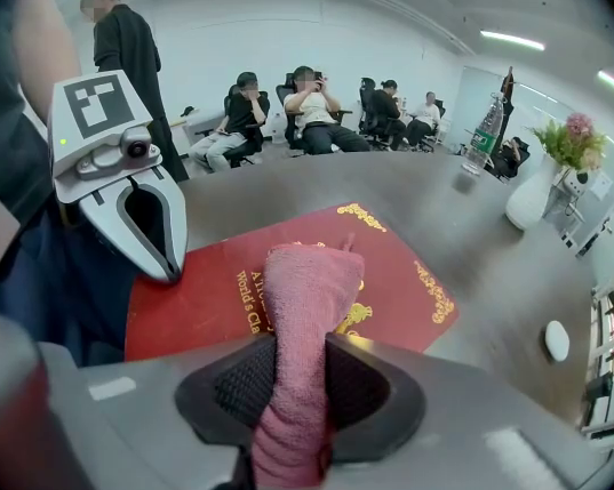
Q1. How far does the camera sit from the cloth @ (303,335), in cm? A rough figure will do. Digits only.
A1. 10

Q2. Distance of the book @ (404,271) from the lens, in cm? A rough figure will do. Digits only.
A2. 15

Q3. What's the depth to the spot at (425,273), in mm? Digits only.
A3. 143

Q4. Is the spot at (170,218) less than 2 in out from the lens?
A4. No.

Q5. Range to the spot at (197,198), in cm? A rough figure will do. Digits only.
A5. 31

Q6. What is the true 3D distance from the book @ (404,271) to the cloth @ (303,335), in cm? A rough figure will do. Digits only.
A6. 11

